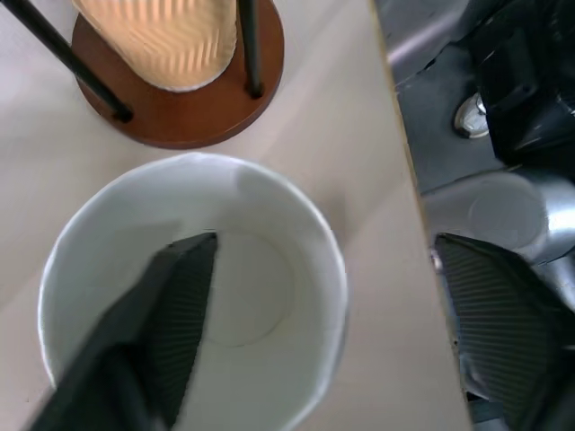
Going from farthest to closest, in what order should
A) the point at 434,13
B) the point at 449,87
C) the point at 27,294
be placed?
the point at 449,87 > the point at 434,13 > the point at 27,294

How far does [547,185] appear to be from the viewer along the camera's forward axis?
0.973 ft

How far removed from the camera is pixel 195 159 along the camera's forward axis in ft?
0.312

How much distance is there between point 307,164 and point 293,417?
0.127 m

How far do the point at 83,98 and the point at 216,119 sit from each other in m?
0.074

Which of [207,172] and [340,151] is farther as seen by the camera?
[340,151]

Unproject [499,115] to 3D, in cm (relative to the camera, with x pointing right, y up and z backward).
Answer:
(19.2, 9.3, -32.0)

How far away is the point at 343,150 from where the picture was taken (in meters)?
0.187

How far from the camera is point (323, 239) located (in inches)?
3.67

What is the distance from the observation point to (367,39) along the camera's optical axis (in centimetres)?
19.4

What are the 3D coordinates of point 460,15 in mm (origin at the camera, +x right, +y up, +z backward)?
(132, 154, -267)

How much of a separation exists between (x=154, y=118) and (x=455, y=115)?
90.7 cm

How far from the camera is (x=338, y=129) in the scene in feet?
0.616

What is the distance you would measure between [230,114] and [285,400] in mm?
136

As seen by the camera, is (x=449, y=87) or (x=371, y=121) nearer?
(x=371, y=121)

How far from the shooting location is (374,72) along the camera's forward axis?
0.192m

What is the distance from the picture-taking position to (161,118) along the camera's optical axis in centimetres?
17.9

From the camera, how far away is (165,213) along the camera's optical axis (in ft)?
0.384

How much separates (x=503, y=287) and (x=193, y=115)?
0.156 meters

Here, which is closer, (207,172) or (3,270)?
(207,172)

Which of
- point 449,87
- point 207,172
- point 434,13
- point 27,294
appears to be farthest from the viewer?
point 449,87

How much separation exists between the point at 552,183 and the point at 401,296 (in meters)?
0.217

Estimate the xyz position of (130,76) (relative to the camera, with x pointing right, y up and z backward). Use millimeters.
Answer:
(-81, 72, -180)
